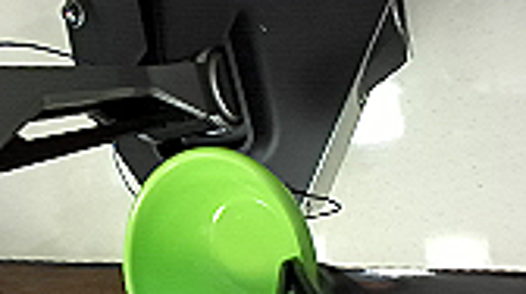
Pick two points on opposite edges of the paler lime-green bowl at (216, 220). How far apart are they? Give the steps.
True size ~ 10.6 cm
Endpoints: (129, 220), (305, 220)
Apparent size = 305 - 129 = 176 px
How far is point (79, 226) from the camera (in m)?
1.40
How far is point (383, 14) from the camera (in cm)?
36.7
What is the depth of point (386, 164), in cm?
70.1
